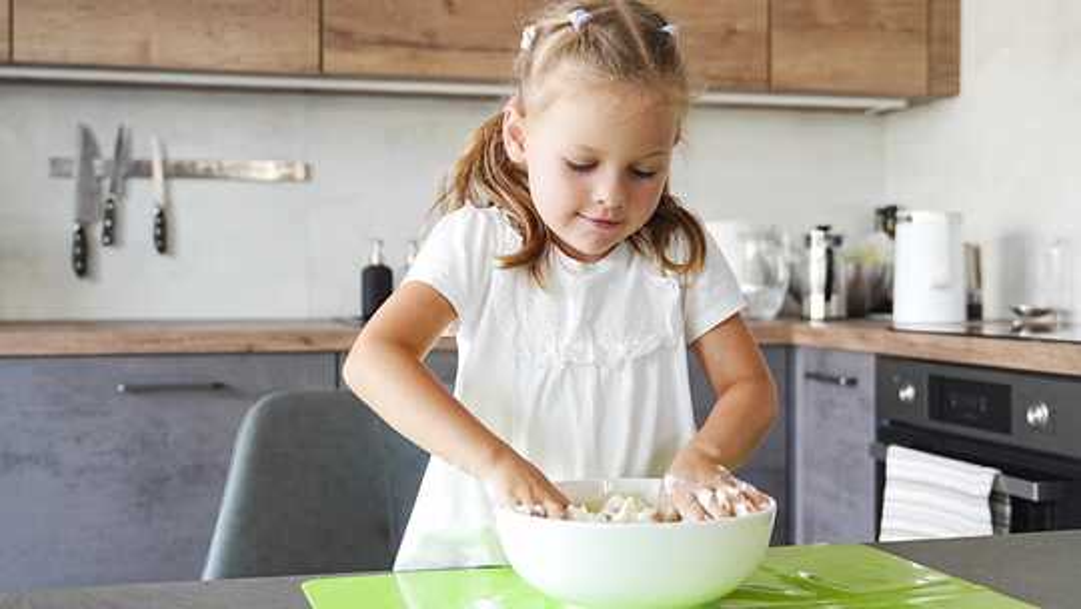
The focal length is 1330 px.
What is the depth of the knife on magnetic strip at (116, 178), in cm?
287.7
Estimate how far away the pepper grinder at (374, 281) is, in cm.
277.7
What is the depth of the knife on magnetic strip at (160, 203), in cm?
289.8
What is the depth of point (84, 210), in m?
2.852
